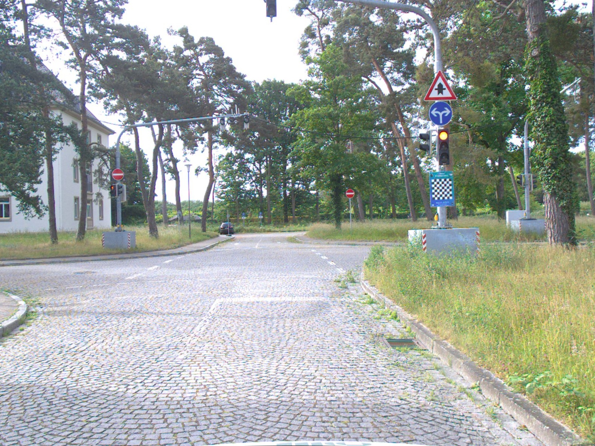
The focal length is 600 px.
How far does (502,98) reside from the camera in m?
45.6

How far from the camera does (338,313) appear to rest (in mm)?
10034

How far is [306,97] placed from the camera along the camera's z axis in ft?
147

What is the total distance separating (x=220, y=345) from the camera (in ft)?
23.7

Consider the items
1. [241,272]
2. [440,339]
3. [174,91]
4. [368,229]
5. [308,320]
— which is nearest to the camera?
[440,339]

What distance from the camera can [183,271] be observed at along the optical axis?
19333mm

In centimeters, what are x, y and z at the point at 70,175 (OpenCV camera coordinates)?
(-2155, -434, 5691)

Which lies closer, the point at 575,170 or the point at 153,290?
the point at 153,290

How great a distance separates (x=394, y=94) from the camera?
45.3 metres

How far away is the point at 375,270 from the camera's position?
44.9 ft

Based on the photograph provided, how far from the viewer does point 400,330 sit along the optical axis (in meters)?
8.69

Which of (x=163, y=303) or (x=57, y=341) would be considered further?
(x=163, y=303)

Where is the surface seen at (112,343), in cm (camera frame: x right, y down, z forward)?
(-239, 149, 777)

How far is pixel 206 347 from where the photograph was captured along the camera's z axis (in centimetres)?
723

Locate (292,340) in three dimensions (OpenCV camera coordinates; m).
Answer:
(-0.06, 1.44, 7.75)

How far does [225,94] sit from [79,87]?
22.3 meters

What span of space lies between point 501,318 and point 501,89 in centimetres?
4208

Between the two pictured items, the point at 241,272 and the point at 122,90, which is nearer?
the point at 241,272

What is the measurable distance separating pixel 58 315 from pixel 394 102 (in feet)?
121

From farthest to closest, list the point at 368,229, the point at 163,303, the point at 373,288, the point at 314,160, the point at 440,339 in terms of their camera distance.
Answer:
the point at 314,160
the point at 368,229
the point at 373,288
the point at 163,303
the point at 440,339

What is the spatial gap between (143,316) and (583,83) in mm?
18275

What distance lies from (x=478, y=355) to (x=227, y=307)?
5.15 meters

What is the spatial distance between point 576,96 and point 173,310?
18.3 m
